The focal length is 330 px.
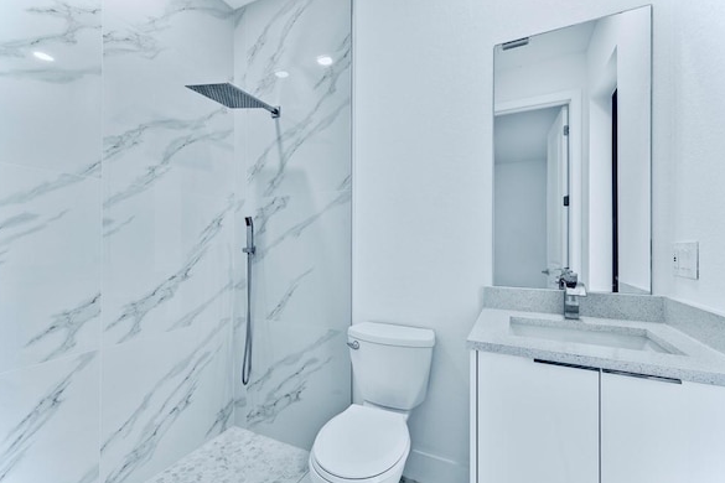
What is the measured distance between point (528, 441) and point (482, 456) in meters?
0.14

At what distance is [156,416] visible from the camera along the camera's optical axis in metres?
1.63

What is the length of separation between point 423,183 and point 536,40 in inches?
29.4

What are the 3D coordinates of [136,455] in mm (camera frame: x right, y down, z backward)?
(-1051, 996, -1539)

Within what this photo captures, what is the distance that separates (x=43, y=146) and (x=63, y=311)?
63 centimetres

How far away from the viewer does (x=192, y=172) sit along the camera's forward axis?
184 cm

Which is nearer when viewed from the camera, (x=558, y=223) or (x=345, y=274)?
(x=558, y=223)

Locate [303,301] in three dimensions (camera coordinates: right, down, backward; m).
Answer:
(-0.32, 0.33, -1.81)

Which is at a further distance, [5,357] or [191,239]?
[191,239]

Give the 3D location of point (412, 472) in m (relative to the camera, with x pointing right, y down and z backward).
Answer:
(0.25, 1.15, -1.63)

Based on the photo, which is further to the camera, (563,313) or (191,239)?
(191,239)

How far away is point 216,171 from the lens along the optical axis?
1955mm

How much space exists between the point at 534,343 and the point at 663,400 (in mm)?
296

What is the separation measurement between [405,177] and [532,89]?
66 cm

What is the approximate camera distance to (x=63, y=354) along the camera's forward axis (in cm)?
130

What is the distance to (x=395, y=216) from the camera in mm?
1682

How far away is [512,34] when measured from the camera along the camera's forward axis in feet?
4.84

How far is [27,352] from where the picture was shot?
121 centimetres

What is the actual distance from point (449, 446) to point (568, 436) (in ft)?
2.69

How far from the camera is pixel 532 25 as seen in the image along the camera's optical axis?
145 centimetres

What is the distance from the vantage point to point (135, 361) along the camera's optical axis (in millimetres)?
1556
